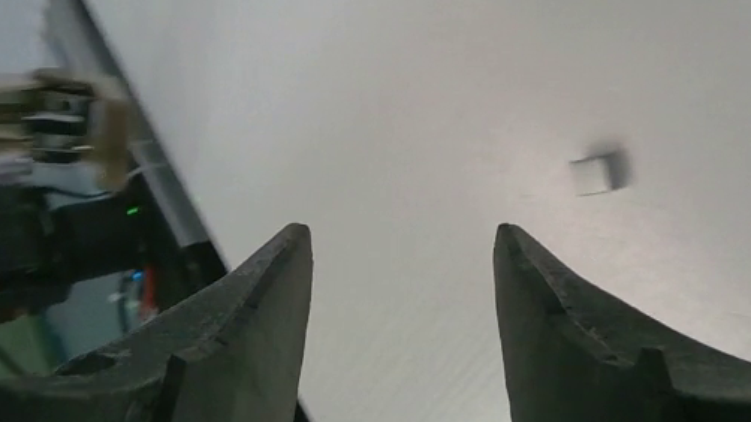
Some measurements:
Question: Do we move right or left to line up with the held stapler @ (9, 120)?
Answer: I'm going with left.

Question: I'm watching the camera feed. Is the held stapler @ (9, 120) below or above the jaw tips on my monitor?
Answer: The held stapler @ (9, 120) appears above the jaw tips in the photo.

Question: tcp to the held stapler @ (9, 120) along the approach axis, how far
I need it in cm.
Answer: About 4.1 cm, forward only.

